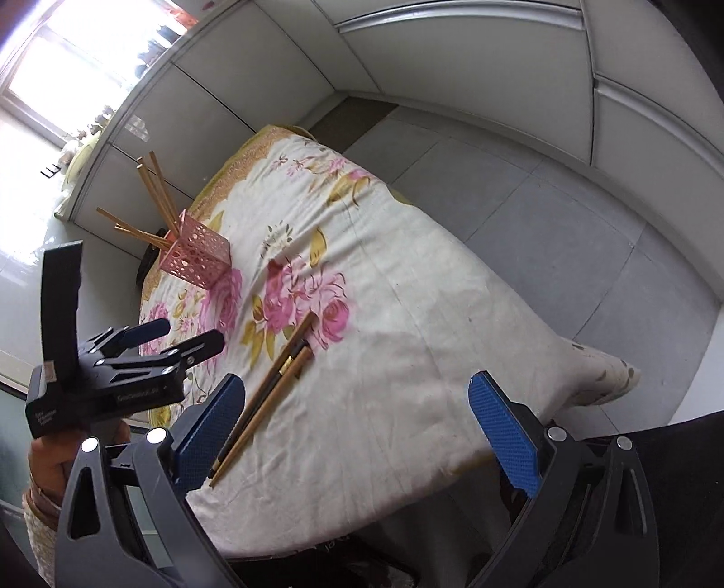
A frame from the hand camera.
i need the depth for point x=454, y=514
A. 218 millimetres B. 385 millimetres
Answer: B. 385 millimetres
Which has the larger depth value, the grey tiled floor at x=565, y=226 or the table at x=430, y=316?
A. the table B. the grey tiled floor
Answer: B. the grey tiled floor
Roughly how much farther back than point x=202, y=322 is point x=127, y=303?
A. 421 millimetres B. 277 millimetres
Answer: A. 421 millimetres
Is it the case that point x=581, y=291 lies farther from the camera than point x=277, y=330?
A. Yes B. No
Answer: A. Yes
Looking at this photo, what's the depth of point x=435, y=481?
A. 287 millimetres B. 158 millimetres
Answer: B. 158 millimetres
